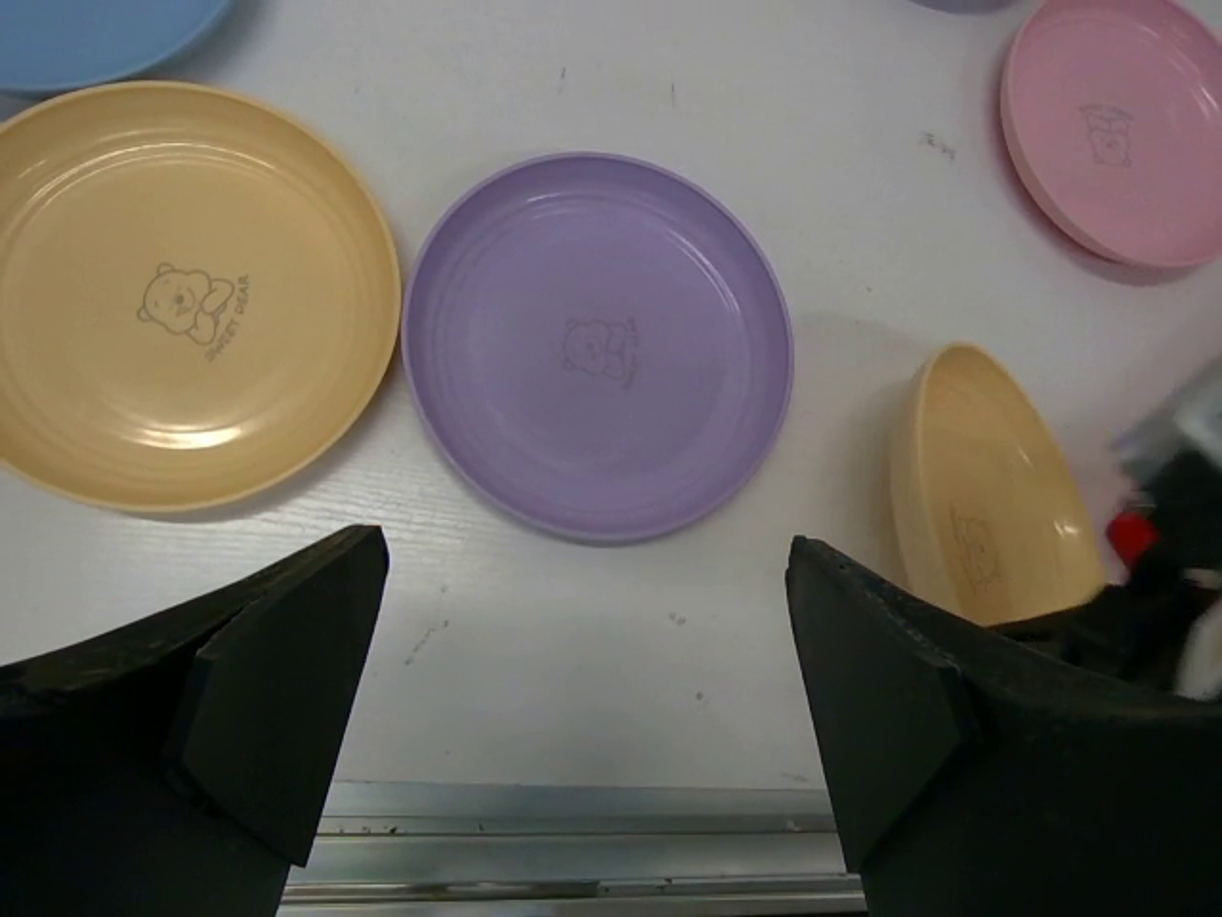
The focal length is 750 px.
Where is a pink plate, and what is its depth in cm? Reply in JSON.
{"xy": [1114, 81], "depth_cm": 50.5}
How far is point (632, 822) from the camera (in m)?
0.367
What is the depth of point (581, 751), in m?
0.365
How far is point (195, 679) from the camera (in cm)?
8.5
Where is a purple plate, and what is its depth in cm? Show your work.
Position in the image: (600, 342)
Opposite edges: (509, 169), (686, 523)
Size in the image = sqrt((686 - 509)^2 + (523 - 169)^2) = 396 px
True size ≈ 20.3 cm
Depth = focal length * true size / size in the image = 750 * 20.3 / 396 = 38.4 cm
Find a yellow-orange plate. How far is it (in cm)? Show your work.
Position in the image: (201, 297)
Opposite edges: (200, 88), (200, 507)
Size in the image = 507 - 88 = 419 px
True size ≈ 19.6 cm
Depth = focal length * true size / size in the image = 750 * 19.6 / 419 = 35.1 cm
